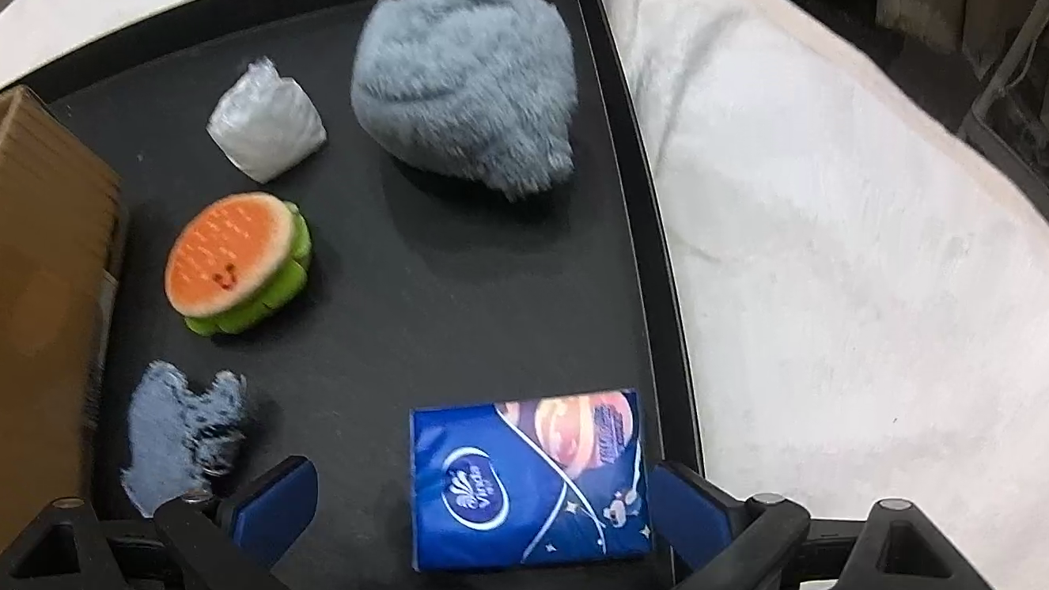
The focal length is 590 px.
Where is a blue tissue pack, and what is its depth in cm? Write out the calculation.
Location: (529, 481)
Opposite edges: (519, 402), (533, 566)
Size in pixels = sqrt((533 - 519)^2 + (566 - 402)^2) = 165 px
Physical size: about 5.1 cm
Distance = focal length * physical size / size in pixels = 590 * 5.1 / 165 = 18.2 cm
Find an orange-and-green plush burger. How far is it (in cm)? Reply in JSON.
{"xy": [236, 265], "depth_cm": 20.3}
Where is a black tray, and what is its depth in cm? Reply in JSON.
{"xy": [632, 134], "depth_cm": 20.7}
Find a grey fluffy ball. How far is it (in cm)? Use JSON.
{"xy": [465, 87], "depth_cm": 18.7}
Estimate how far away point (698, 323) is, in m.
0.205
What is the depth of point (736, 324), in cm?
20.2
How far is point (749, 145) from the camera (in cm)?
22.9
